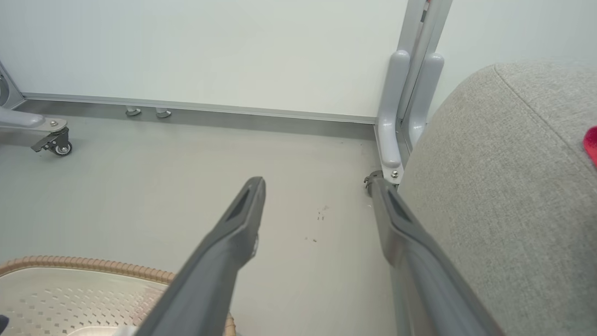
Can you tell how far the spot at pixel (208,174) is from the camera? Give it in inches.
Close to 23 in.
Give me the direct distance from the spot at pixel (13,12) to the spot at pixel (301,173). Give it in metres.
approx 0.71 m
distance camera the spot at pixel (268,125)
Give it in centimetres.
Somewhere near 73 cm.
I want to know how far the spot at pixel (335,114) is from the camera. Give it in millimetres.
Depth: 633 mm.
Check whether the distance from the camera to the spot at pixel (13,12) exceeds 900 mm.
no
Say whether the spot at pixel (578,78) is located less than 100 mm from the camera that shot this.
no
